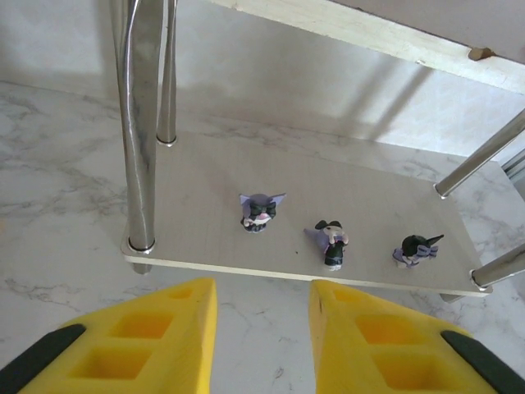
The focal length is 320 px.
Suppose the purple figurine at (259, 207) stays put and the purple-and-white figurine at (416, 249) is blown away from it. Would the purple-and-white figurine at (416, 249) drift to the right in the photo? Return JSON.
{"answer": "yes"}
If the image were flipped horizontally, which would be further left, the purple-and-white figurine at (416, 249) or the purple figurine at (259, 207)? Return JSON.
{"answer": "the purple-and-white figurine"}
